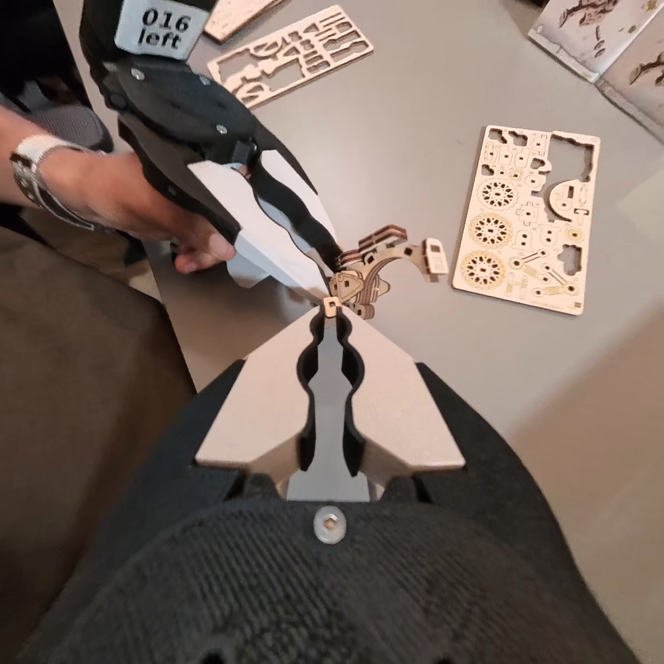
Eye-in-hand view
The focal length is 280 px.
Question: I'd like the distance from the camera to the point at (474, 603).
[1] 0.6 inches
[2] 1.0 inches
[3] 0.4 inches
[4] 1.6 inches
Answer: [4] 1.6 inches

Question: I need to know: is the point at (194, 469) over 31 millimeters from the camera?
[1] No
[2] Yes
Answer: [2] Yes

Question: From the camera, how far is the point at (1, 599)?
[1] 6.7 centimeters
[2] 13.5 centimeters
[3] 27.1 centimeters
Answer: [2] 13.5 centimeters

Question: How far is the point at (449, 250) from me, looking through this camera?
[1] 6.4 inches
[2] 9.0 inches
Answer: [2] 9.0 inches

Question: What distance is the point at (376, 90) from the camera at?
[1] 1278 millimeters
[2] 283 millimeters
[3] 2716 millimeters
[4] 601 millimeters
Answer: [2] 283 millimeters

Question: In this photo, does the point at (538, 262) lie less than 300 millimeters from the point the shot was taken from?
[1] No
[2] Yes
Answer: [2] Yes

